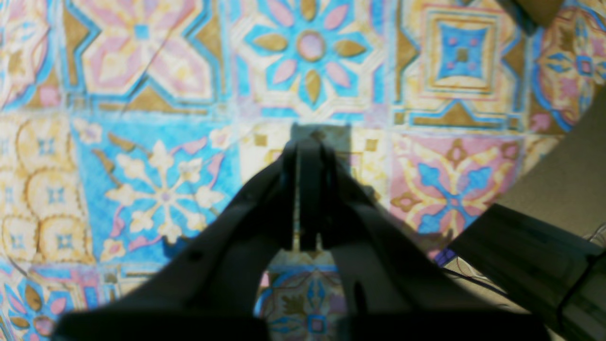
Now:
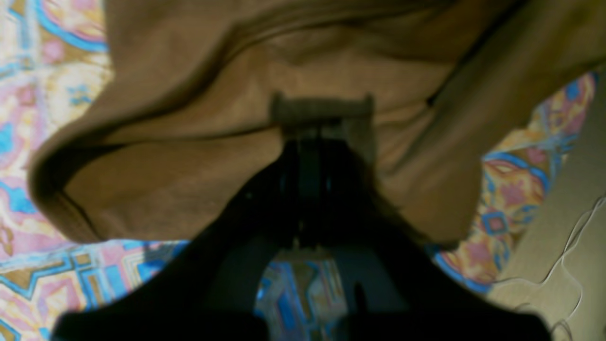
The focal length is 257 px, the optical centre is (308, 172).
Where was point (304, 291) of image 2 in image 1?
[401, 67]
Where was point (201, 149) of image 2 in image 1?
out of view
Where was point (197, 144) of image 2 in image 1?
out of view
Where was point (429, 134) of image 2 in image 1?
out of view
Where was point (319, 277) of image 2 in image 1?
[419, 57]
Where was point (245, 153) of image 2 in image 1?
out of view
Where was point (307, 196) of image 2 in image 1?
moved
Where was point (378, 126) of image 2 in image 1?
out of view
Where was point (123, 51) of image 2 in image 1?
out of view
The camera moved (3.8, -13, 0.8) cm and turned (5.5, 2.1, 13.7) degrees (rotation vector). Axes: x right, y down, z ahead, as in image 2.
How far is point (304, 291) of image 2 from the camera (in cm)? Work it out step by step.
Match in image 1: (401, 67)
Lens distortion: small
With the camera's turn undone = (401, 67) rotated by (-5.5, -2.1, -13.7) degrees = (364, 79)
Disparity in y = 79 - 291 = -212 px
Pixels from centre = 79 - 172 = -93 px
Depth = (focal length × move down - pixels from centre × move ahead) / disparity = (257 × (-13) - (-93) × 0.8) / (-212) = (-3341 - (-74.4)) / (-212) = -3266.6 / (-212) = 15.4 cm
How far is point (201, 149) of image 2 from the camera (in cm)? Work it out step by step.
Match in image 1: out of view, so can't triangulate
Depth ≈ 12.9 cm
